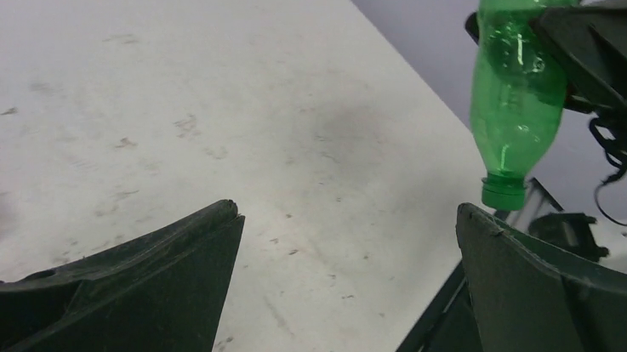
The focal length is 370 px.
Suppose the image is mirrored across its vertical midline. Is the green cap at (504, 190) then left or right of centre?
Left.
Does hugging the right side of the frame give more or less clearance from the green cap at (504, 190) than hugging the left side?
Less.
